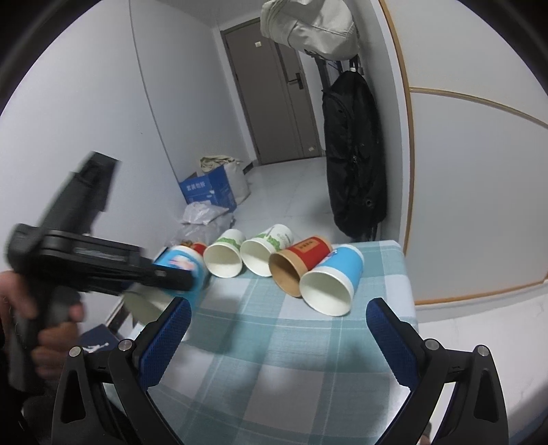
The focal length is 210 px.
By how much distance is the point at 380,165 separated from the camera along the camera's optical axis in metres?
0.473

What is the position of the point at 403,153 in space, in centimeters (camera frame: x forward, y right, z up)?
(30.7, 21.9, 14.9)

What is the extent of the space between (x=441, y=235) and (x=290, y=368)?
16.29 inches

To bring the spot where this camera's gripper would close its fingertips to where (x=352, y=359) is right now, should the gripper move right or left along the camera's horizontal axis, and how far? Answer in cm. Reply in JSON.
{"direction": "right", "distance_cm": 8.0}

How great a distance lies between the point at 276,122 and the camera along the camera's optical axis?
7.660 ft

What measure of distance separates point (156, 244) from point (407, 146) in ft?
4.605

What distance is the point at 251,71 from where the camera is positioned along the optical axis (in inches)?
77.47

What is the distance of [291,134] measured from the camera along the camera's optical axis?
2.394 m

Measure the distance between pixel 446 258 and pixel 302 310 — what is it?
402 millimetres

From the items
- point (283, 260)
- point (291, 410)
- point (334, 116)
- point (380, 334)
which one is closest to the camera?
point (380, 334)

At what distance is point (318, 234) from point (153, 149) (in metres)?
1.231

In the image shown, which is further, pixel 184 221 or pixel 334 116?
pixel 184 221

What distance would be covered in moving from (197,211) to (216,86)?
159.8cm

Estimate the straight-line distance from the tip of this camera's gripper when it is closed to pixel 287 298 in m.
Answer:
0.183

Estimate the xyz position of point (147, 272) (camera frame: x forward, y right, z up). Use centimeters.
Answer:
(13.5, -10.0, -2.6)

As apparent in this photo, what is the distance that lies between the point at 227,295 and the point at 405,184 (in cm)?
37.9

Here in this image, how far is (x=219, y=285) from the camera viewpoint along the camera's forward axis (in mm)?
361

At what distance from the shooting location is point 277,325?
26.8 cm

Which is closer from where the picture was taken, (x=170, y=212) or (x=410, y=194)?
(x=410, y=194)

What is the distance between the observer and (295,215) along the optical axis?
55.47 inches

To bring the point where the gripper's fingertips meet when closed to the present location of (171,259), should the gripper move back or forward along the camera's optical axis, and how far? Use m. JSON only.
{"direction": "forward", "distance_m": 0.057}

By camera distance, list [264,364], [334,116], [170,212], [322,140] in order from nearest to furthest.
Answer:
[264,364] → [334,116] → [170,212] → [322,140]

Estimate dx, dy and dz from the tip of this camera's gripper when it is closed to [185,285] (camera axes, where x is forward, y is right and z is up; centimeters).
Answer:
(3.7, -8.2, -0.5)

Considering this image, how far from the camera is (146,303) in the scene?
14.1 centimetres

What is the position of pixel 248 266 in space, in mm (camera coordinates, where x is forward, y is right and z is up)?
(369, -56, -52)

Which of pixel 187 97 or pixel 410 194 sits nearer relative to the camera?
pixel 410 194

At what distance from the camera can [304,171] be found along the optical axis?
212.7 centimetres
